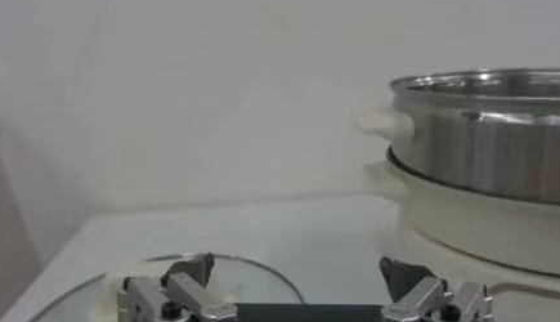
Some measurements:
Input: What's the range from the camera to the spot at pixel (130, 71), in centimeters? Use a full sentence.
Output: Relative to the camera, the spot at pixel (130, 71) sits at a depth of 68.0 cm.
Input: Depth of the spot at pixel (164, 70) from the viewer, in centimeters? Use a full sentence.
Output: In this image, the depth of the spot at pixel (164, 70) is roughly 68.2 cm.
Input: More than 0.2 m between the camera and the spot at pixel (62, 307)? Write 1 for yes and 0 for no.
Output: 1
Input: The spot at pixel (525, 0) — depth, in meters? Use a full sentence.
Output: Measured from the camera, the spot at pixel (525, 0) is 0.681 m away.
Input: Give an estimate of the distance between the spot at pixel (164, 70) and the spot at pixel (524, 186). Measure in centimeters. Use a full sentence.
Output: Measured in 3D, the distance from the spot at pixel (164, 70) to the spot at pixel (524, 186) is 55.3 cm.
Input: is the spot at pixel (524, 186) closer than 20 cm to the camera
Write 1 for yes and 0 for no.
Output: 0
